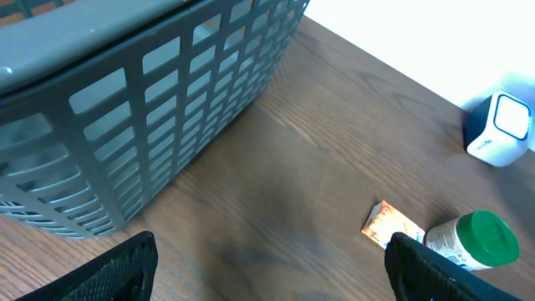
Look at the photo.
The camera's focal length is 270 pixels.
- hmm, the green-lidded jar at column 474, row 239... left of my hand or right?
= right
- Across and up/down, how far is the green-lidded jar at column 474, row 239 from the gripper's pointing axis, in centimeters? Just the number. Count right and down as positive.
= (24.8, 16.8)
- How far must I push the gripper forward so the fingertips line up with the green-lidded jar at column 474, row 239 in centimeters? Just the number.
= 17.5
